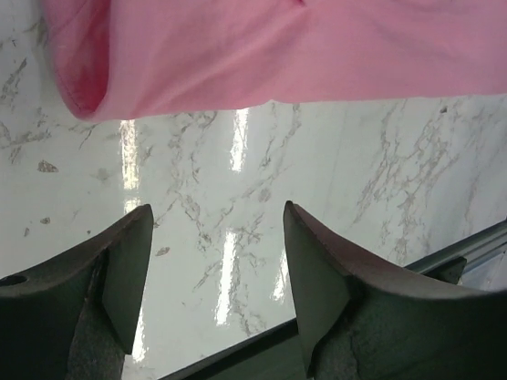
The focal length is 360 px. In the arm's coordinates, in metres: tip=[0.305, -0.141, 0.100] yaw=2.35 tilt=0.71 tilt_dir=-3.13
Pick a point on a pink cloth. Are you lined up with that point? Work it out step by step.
Pink cloth: at (159, 31)
Spot straight below the gripper: (142, 151)
Offset right in the picture: about 0.010 m
Offset up in the picture: about 0.070 m
Picture right, in the arm's axes = (cos(yaw), sin(yaw)) = (cos(2.35), sin(2.35)) = (-0.703, 0.711)
Picture up, in the arm's axes = (-sin(yaw), cos(yaw)) = (-0.711, -0.703)
Move = offset right * picture right + offset up * picture up = 0.010 * (-0.703, 0.711) + 0.070 * (-0.711, -0.703) = (-0.057, -0.042) m
Target = tip + move = (0.305, -0.141) + (-0.057, -0.042) = (0.248, -0.183) m
Length of the move = sqrt((-0.057)^2 + (-0.042)^2) = 0.071 m
Lined up (within 0.02 m)? 0.071 >= 0.02, so no
